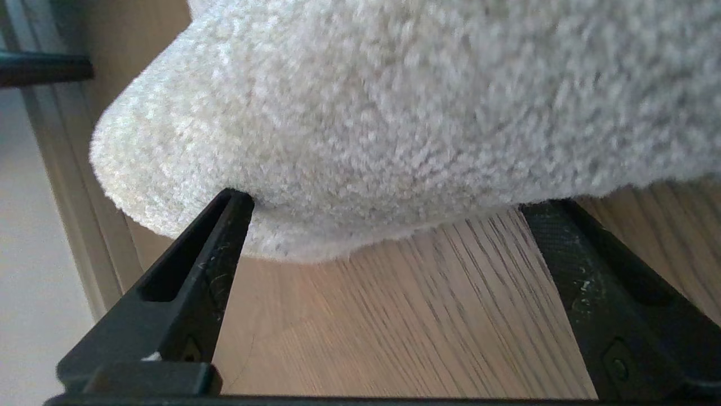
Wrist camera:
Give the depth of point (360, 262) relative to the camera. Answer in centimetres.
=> 21.0 centimeters
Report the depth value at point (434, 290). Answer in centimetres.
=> 17.7 centimeters
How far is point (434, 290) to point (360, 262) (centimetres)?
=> 5.0 centimeters
